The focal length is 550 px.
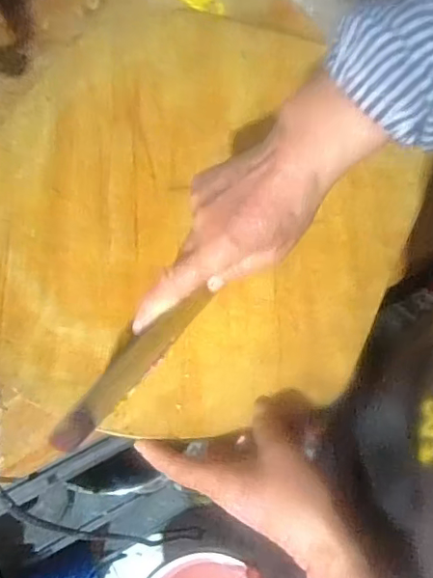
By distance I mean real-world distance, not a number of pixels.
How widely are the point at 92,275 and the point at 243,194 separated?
161mm

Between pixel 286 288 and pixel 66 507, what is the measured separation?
39.7 cm

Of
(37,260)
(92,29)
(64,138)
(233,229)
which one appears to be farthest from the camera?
(92,29)

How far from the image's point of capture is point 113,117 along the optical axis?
50.7cm

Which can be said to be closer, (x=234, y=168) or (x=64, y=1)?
(x=234, y=168)

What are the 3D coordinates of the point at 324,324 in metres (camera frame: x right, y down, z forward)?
(0.081, 0.027, 0.408)

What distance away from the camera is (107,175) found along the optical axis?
47.8 centimetres

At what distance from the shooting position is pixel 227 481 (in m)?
0.329

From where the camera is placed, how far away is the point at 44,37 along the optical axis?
1.849 feet

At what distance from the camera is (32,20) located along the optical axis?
570 mm

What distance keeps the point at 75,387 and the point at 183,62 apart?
0.316 meters

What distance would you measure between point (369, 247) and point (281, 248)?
12.5 centimetres

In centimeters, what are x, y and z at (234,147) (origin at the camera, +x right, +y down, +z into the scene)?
(1.6, -12.1, 48.8)

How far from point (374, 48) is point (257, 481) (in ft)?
0.818

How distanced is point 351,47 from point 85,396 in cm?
27.6

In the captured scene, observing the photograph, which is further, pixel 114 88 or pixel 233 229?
pixel 114 88

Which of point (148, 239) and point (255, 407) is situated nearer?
point (255, 407)

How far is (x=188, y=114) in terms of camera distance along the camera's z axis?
1.648 feet

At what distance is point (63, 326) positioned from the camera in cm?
41.5

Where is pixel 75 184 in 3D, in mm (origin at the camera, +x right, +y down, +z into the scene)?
(-117, -86, 474)

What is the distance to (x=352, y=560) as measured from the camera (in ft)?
0.939

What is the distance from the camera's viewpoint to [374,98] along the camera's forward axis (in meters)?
0.303

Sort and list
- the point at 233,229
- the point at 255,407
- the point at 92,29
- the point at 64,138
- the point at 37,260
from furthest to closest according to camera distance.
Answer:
the point at 92,29
the point at 64,138
the point at 37,260
the point at 255,407
the point at 233,229
